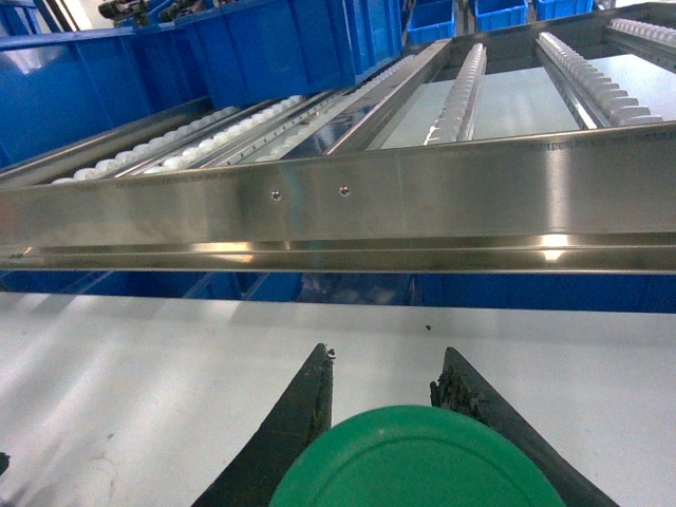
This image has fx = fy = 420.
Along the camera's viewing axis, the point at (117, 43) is 761 mm out.
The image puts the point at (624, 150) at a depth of 235 mm.
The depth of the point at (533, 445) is 68 mm.
